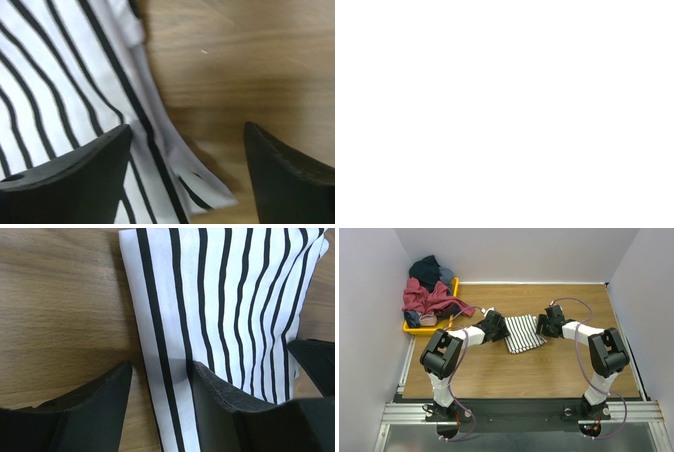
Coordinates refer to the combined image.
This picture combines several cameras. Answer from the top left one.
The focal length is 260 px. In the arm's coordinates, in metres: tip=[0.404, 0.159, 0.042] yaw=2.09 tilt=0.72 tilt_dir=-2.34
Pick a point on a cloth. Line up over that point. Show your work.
Cloth: pixel (44, 68)
Where the gripper would land: (191, 124)
Offset right in the image ≈ -0.099 m
Offset up in the image ≈ 0.034 m
Image right, in the arm's axes = (cos(yaw), sin(yaw)) = (cos(2.09), sin(2.09)) = (-0.496, 0.868)
Image up, in the arm's axes = (-sin(yaw), cos(yaw)) = (-0.868, -0.496)
Move = offset right * image right + offset up * image up = -0.099 * (-0.496, 0.868) + 0.034 * (-0.868, -0.496) = (0.020, -0.103) m
Goal = tip + move = (0.404, 0.159) + (0.020, -0.103) = (0.424, 0.056) m
Length of the move = sqrt(0.020^2 + (-0.103)^2) = 0.105 m
Lined up already (within 0.02 m)? 0.105 >= 0.02, so no
